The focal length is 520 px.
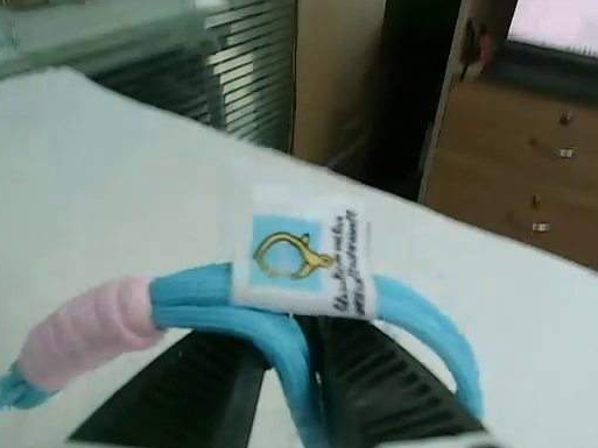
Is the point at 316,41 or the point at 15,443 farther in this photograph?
the point at 316,41

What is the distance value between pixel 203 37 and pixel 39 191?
1.798 feet

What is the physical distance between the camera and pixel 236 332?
0.110 metres

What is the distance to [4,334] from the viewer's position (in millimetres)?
353

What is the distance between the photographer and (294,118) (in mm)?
1188

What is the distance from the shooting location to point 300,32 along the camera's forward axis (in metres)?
1.104

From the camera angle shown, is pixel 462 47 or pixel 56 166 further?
pixel 462 47

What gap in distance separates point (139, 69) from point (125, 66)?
0.028 metres

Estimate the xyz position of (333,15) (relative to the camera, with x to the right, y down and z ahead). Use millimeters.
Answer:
(80, -473, 1190)

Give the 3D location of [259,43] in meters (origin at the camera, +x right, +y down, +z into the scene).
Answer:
(-0.078, -0.358, 1.046)

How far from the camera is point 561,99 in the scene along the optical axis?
104.5 centimetres

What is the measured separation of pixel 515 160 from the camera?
115.0 centimetres

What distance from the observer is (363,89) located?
141.8cm

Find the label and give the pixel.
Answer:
(300, 251)

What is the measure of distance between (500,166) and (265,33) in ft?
1.948

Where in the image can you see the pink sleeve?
[82,333]

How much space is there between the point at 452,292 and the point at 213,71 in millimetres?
722

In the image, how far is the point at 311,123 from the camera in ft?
4.127

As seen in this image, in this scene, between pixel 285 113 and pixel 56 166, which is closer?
pixel 56 166
